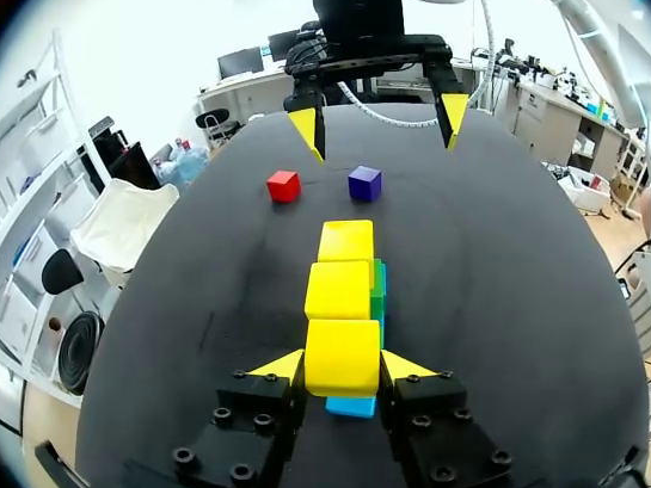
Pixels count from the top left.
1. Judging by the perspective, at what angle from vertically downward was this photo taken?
Roughly 44 deg.
